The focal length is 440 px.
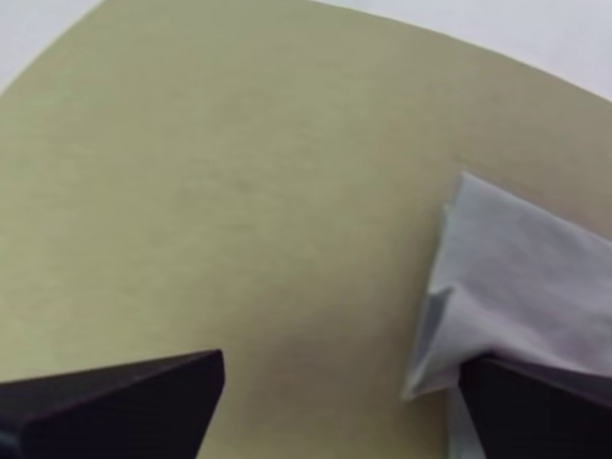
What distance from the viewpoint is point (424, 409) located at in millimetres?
143

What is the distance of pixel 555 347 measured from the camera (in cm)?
14.2

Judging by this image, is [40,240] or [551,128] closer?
[40,240]

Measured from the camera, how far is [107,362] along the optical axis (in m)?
0.143

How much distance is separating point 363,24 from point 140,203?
0.202 metres

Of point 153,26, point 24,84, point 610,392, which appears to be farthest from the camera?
point 153,26

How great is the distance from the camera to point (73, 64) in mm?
238

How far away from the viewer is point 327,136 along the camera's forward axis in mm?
213

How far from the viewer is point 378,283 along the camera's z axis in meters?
0.171

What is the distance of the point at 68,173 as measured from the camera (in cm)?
18.8

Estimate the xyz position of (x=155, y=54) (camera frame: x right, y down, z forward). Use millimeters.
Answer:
(-95, -110, 244)

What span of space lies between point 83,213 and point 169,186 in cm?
4.2

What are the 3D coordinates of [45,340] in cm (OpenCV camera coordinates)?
(-10.3, 4.2, 14.4)

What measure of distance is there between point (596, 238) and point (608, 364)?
2.52 inches

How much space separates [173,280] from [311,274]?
54 millimetres

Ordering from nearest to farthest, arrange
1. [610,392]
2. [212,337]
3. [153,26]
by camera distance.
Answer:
[610,392] → [212,337] → [153,26]

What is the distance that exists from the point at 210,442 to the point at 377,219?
0.114 m

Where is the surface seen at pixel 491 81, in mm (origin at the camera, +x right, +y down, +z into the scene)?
(123, -102, 263)

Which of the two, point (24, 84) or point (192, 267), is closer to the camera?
point (192, 267)

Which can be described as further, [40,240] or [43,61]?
[43,61]

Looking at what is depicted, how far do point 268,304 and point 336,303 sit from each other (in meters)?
0.026

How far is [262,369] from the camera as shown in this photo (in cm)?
14.7

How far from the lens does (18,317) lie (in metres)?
0.147
